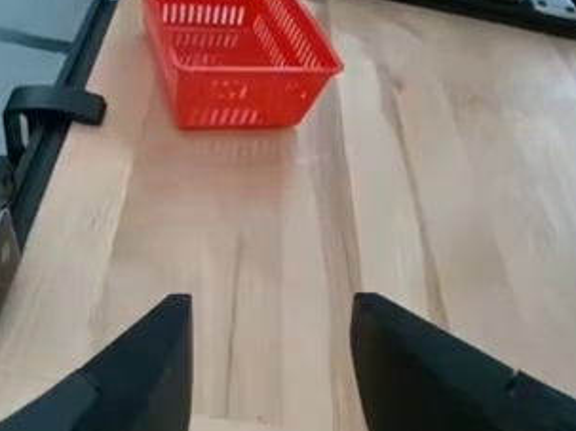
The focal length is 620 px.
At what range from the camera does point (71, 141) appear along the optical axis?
1.203 ft

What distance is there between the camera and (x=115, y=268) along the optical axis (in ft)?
1.020

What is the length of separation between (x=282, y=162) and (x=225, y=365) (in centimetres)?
15.7

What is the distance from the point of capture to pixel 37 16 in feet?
5.933

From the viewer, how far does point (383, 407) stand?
0.093 metres

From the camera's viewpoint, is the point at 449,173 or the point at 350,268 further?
the point at 449,173

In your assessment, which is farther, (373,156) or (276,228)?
(373,156)

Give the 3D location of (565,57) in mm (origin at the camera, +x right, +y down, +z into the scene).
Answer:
(261, -150, 619)

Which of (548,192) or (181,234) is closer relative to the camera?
(181,234)

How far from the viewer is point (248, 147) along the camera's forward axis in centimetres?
40.7

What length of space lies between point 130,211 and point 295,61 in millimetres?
174

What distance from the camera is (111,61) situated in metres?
0.434

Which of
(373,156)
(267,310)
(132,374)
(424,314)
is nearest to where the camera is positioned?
(132,374)

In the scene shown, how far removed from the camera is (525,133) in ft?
1.657

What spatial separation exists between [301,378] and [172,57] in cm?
19.8

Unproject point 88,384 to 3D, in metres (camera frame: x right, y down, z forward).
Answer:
(-0.022, 0.019, 0.067)

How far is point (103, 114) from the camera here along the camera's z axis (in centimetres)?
38.8

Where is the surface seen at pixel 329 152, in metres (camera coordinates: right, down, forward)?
(0.027, -0.043, 0.424)

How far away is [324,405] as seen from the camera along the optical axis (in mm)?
292

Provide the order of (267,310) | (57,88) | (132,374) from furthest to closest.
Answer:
1. (57,88)
2. (267,310)
3. (132,374)

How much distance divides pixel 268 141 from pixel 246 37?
12.5cm

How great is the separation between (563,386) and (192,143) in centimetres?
25.0

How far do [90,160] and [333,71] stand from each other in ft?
0.527
